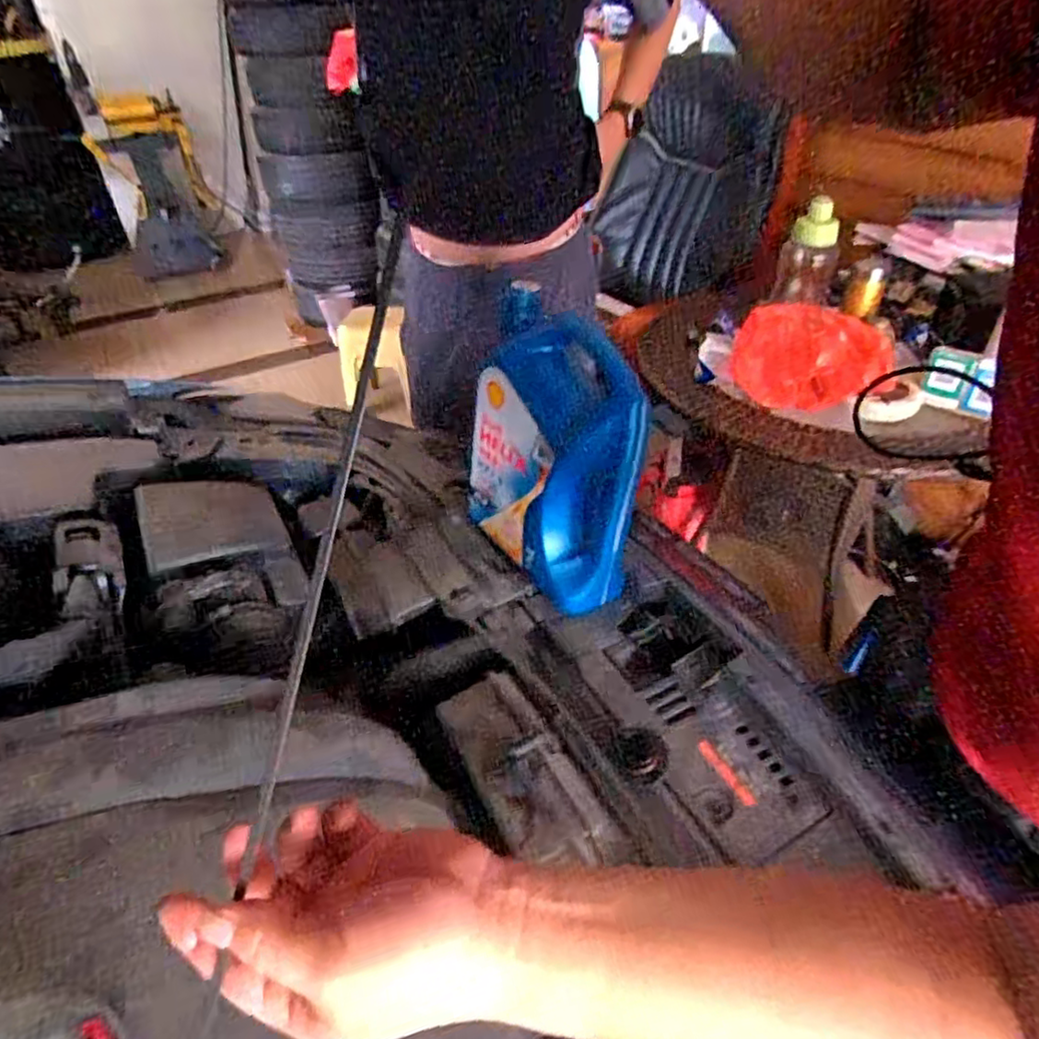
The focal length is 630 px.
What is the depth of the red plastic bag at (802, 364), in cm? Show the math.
Opposite edges: (730, 355), (895, 362)
Physical size ≈ 30.2 cm
Apparent size = √((895 - 730)² + (362 - 355)²) = 165 px
Depth = focal length × physical size / apparent size = 630 × 30.2 / 165 = 115.3 cm
